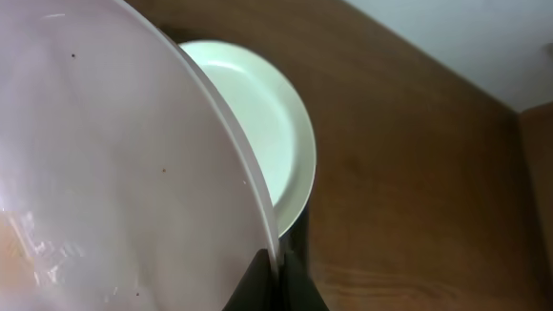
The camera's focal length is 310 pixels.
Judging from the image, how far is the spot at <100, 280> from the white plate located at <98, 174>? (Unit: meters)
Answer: 0.047
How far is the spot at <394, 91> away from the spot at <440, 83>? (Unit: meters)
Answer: 0.156
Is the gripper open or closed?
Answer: The gripper looks closed, with its dark tips close together at the rim of the large dish.
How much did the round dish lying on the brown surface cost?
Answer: The photo can't tell.
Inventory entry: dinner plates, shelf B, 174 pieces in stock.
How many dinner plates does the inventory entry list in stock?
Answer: The entry lists 174 pieces in stock.
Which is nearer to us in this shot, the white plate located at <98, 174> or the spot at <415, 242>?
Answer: white plate located at <98, 174>
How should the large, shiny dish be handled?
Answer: Grip the rim firmly and move slowly.
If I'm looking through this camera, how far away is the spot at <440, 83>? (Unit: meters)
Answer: 0.578
